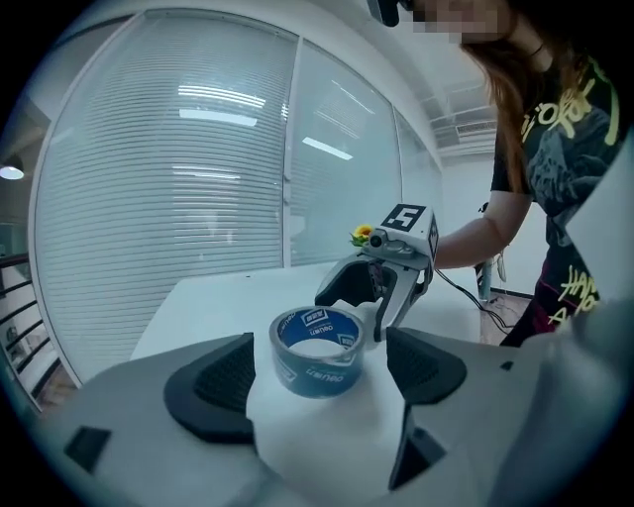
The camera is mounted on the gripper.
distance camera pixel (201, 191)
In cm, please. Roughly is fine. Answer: 41 cm
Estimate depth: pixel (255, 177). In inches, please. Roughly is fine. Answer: 20 in
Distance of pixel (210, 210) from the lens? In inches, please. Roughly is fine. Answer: 17 in
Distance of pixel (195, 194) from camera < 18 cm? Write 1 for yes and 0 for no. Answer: 0
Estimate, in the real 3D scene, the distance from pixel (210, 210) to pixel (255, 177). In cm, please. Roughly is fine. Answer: 21 cm
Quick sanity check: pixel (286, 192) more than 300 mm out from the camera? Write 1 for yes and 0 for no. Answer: 1
